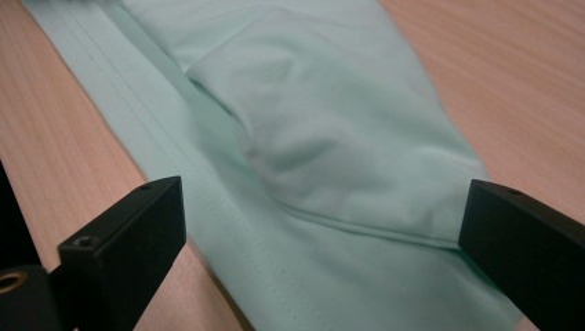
[INFO] the cloth at (311, 145) distance from the spot at pixel (189, 246): 53 mm
[INFO] the spot at pixel (462, 127) → the spot at pixel (363, 177) length: 62 mm
[INFO] the cloth at (311, 145) z-depth: 101 mm
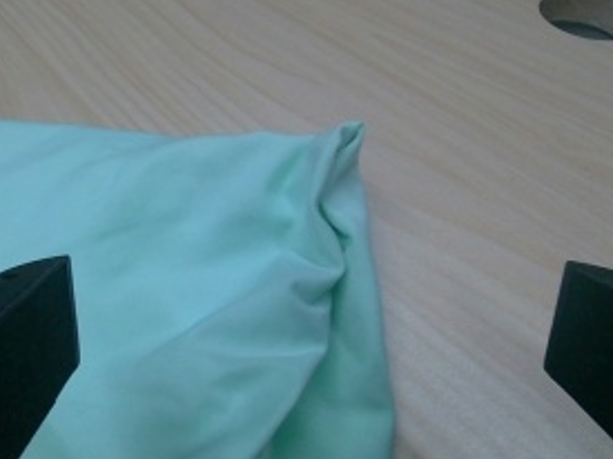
[INFO] the counter at (460, 137) distance from the spot at pixel (451, 38): 70 mm
[INFO] the spot at pixel (119, 137) → the shirt at (125, 279) length: 70 mm
[INFO] the counter at (460, 137) z-depth: 198 mm
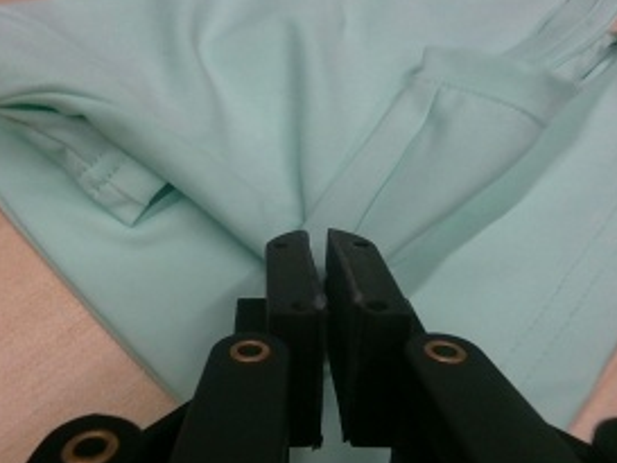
[INFO] the spot at pixel (213, 91) distance from the spot at pixel (175, 461): 118 mm
[INFO] the shirt at (247, 82) → the spot at pixel (392, 118) length: 46 mm
[INFO] the shirt at (247, 82) z-depth: 153 mm
